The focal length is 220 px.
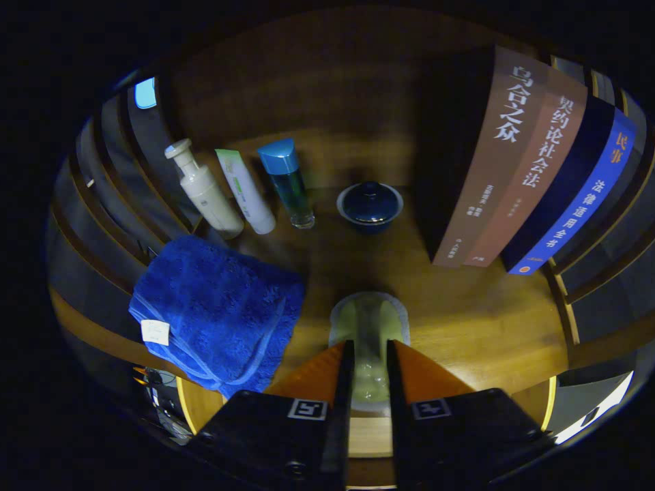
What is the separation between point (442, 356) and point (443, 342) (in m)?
0.017

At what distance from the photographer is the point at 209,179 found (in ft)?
0.792

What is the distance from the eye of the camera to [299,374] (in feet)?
0.299

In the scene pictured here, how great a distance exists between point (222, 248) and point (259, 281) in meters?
0.074

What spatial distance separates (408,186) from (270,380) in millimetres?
352

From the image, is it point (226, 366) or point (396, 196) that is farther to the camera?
point (396, 196)

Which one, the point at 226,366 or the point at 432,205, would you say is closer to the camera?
the point at 226,366

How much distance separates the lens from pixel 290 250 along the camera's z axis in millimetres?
290

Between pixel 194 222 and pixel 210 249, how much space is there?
141 millimetres

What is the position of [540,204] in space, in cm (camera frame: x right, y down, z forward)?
(19.6, -4.9, 13.5)

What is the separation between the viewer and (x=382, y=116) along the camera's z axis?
0.749 feet

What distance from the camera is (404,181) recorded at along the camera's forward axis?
12.37 inches

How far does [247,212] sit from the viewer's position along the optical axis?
0.278 m

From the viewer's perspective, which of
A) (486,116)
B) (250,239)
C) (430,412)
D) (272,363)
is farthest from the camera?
(250,239)

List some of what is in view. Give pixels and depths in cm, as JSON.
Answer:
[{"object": "white pump bottle", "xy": [203, 191], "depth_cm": 24.2}, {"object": "dark blue lidded cup", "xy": [370, 203], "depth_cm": 24.2}, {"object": "wooden countertop", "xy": [476, 320], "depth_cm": 18.5}, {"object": "folded blue towel", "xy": [217, 314], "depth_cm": 17.9}, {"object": "blue cap", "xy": [279, 157], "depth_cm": 20.0}]

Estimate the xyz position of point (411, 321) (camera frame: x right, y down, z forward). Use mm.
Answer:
(83, 89, 204)

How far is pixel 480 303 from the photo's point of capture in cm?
19.6

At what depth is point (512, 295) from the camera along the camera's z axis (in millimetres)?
189
